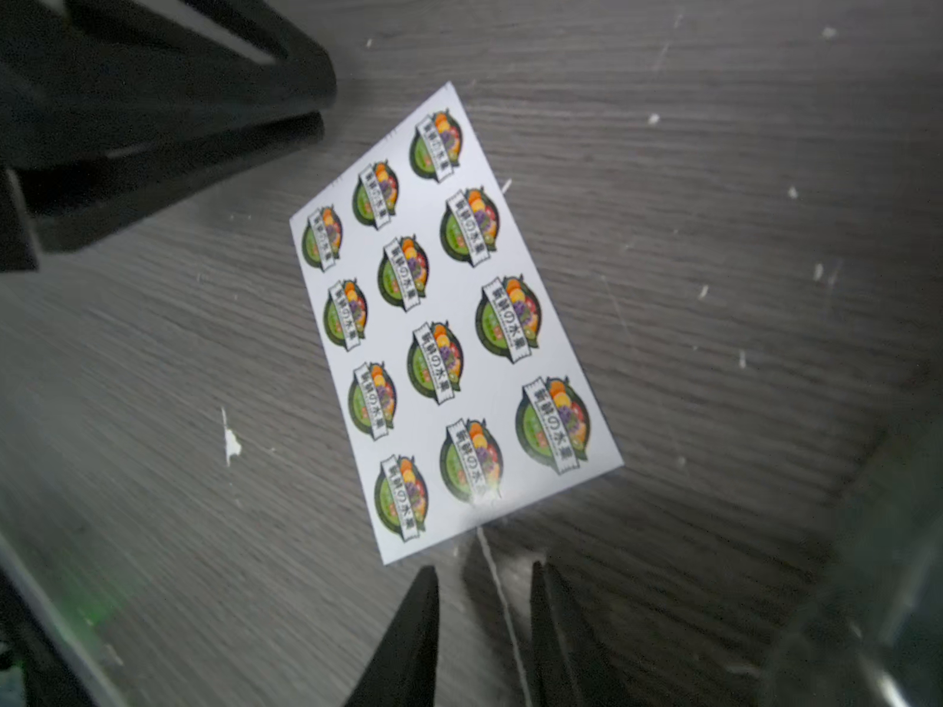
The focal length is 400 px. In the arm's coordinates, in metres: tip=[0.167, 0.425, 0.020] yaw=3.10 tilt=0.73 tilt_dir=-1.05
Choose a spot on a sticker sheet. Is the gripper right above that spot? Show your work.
Sticker sheet: at (439, 317)
Going straight down, the gripper lands at: (506, 575)
Offset right in the picture ≈ -0.021 m
Offset up in the picture ≈ 0.063 m
Picture right, in the arm's axes = (cos(yaw), sin(yaw)) = (cos(3.10), sin(3.10)) = (-0.999, 0.042)
Picture up, in the arm's axes = (-sin(yaw), cos(yaw)) = (-0.042, -0.999)
Move = offset right × picture right + offset up × picture up = -0.021 × (-0.999, 0.042) + 0.063 × (-0.042, -0.999) = (0.018, -0.064) m
Target = tip + move = (0.167, 0.425) + (0.018, -0.064) = (0.185, 0.361) m
Length of the move = √(0.018² + (-0.064)²) = 0.066 m
Lined up (within 0.02 m)? 0.066 ≥ 0.02, so no
